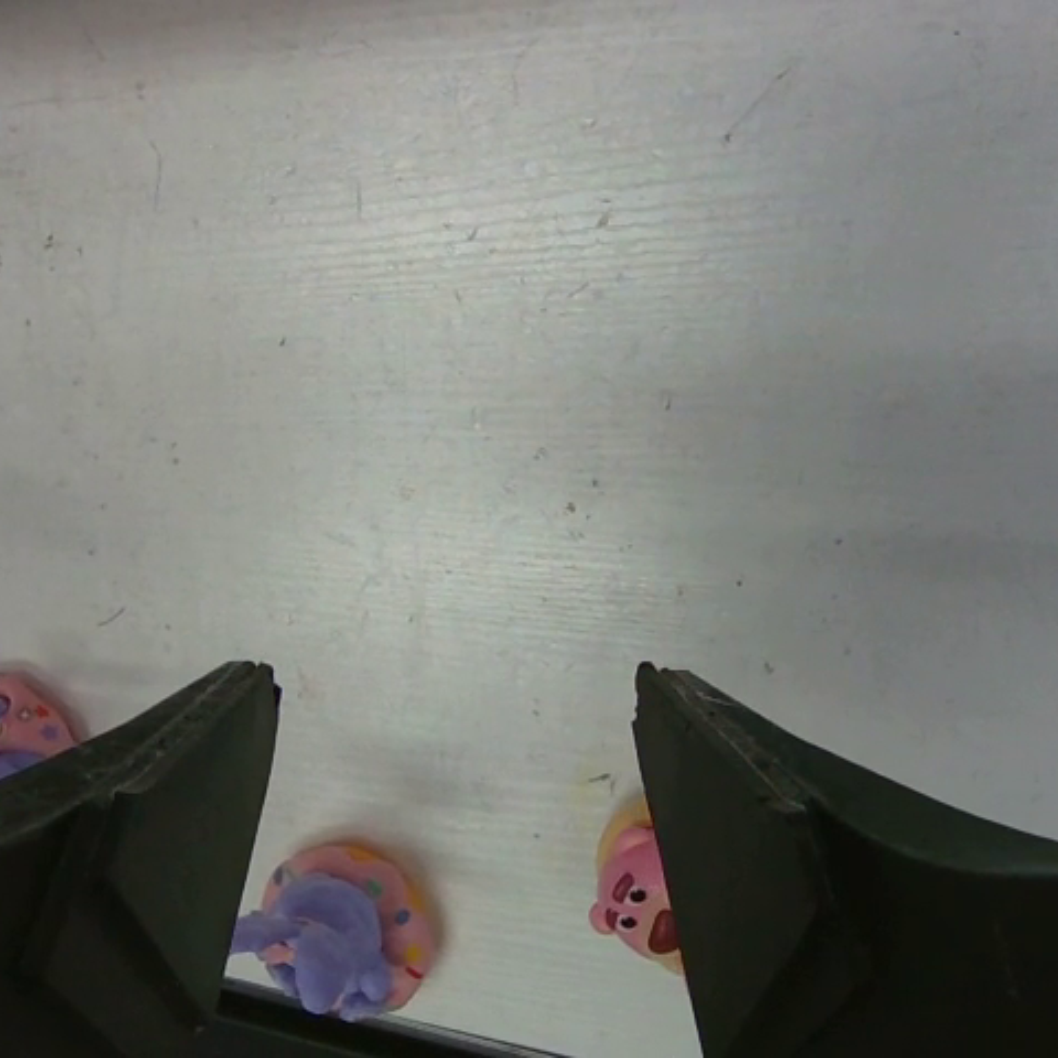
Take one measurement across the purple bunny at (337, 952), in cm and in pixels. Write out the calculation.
Real size ≈ 4.6 cm
Edge pixels: (273, 904), (389, 992)
Apparent size = √((389 − 273)² + (992 − 904)²) = 146 px
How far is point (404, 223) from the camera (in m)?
0.248
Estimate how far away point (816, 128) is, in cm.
21.3
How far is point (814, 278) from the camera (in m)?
0.220
